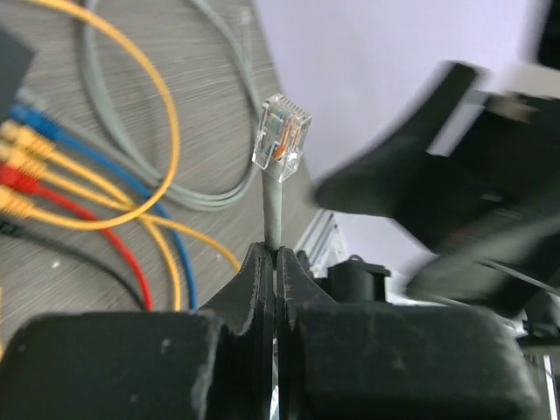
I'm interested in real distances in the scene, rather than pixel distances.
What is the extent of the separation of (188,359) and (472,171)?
202 millimetres

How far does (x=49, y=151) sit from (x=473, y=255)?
266 mm

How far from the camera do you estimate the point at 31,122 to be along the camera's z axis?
225mm

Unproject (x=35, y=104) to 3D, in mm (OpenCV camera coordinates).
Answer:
(-167, -73, 230)

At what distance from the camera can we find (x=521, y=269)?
0.154 metres

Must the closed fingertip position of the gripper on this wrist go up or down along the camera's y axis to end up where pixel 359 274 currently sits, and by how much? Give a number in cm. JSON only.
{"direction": "down", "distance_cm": 6.4}

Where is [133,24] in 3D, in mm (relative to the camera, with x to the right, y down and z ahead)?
(-149, -189, 343)

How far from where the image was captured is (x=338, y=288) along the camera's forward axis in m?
0.452

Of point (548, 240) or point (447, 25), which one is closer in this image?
point (548, 240)

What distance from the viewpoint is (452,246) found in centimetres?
13.1

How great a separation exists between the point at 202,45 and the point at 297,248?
34.8 cm

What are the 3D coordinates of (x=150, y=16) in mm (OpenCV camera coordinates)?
(-141, -211, 367)

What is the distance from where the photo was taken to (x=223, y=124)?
0.459m

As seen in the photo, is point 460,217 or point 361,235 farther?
point 361,235

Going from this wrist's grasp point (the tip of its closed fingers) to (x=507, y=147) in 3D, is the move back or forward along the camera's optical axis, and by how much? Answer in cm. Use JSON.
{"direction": "forward", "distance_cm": 3.1}

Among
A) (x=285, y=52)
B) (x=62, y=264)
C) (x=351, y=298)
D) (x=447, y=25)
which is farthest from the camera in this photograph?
(x=285, y=52)

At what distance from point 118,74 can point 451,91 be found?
0.284m

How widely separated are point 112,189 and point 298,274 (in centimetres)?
23.2

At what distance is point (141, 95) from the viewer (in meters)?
0.338

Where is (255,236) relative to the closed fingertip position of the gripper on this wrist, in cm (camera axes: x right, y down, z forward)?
(-3.2, 1.7, 33.7)

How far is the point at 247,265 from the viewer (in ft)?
0.383

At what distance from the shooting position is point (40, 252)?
0.233m

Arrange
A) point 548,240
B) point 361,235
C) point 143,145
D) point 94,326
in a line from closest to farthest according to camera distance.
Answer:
1. point 94,326
2. point 548,240
3. point 143,145
4. point 361,235

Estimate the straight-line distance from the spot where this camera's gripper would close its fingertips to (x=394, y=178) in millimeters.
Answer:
94

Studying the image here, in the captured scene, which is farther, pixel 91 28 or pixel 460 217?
pixel 91 28

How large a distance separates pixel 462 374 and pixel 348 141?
2.292ft

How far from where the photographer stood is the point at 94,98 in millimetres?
285
